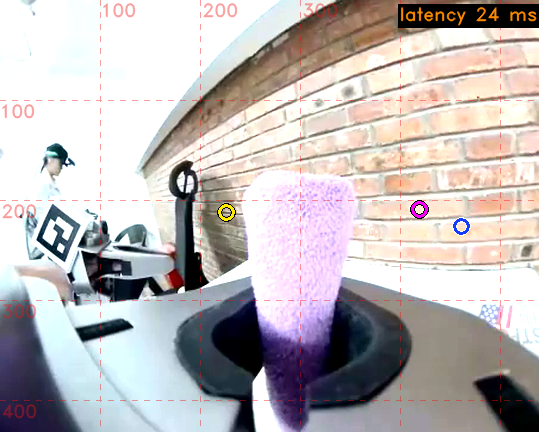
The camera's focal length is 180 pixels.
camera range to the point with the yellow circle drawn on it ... 90 centimetres.
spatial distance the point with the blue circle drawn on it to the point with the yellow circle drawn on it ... 89 centimetres.
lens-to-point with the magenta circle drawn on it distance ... 32 centimetres.
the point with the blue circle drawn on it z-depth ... 26 centimetres.
